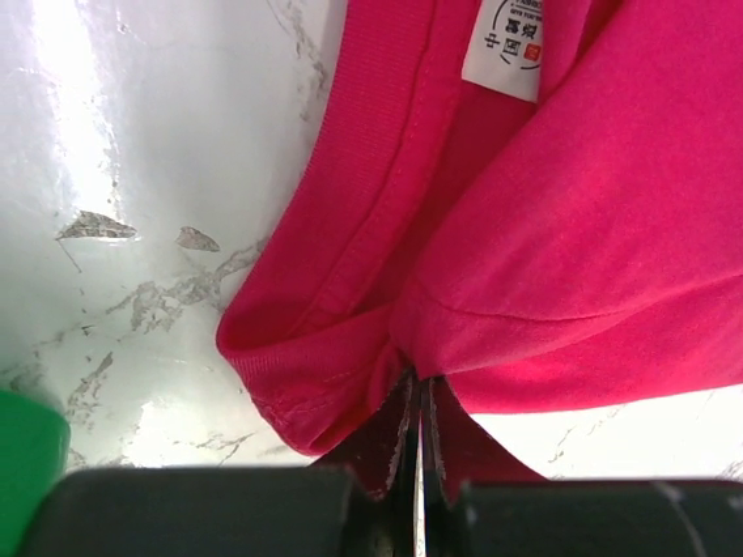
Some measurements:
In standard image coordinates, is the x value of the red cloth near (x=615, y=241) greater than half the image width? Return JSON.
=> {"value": "yes"}
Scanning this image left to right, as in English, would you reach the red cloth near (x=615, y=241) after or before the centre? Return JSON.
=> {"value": "after"}
